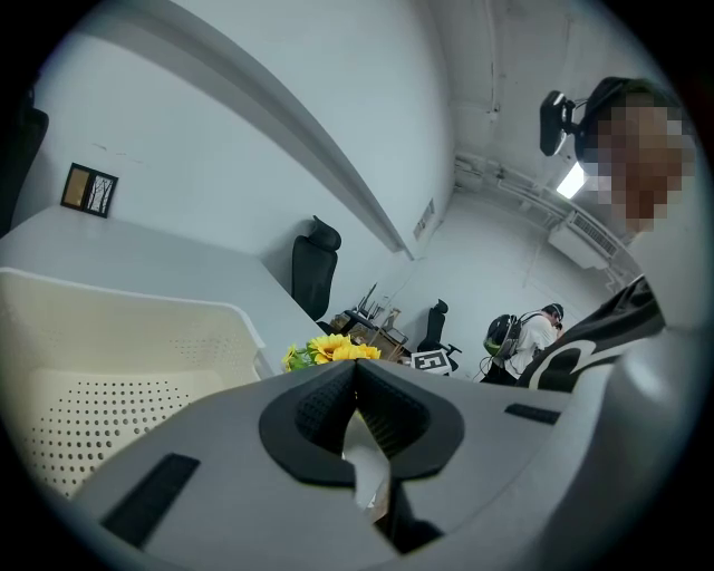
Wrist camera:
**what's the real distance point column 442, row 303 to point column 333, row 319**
Approx. 1.6 meters

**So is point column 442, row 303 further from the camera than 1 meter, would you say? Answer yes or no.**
Yes

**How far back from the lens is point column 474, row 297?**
Approx. 2.3 meters

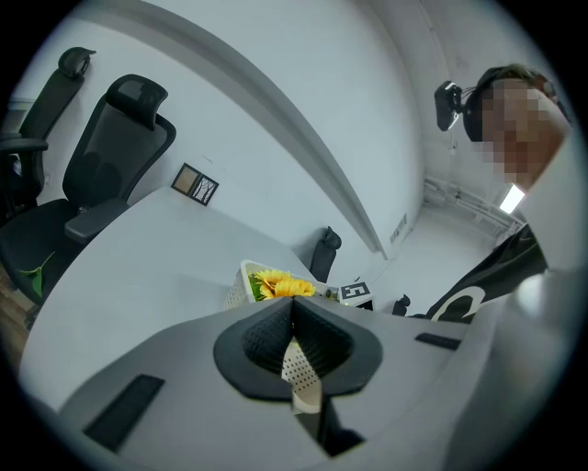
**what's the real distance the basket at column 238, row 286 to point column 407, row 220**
Approx. 2.9 meters

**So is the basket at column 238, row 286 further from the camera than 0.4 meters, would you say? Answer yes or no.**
No

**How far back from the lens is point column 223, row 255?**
Approx. 0.5 meters

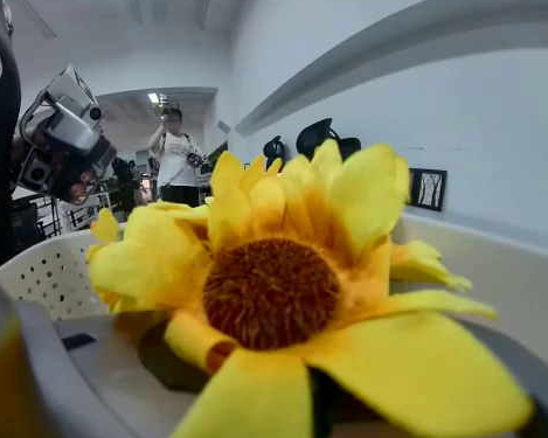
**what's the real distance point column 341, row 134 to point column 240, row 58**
Approx. 1.8 meters

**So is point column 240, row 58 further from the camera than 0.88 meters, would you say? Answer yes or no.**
Yes

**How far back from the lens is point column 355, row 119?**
Approx. 0.7 meters

